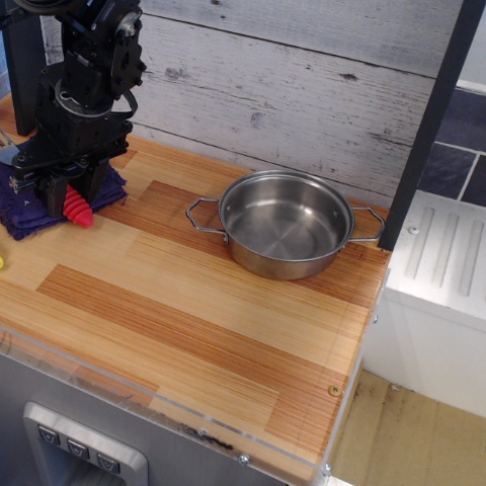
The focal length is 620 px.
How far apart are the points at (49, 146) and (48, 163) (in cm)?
1.6
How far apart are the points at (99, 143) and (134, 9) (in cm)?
11.8
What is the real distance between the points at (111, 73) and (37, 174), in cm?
10.2
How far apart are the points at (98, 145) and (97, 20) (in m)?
0.13
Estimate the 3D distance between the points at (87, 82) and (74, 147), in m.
0.06
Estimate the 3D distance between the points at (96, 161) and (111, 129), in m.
0.03
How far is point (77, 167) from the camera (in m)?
0.47
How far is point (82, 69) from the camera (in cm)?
38.9
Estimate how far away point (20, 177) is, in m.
0.43
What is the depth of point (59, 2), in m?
0.29
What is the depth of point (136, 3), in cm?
35.9
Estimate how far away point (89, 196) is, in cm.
49.5
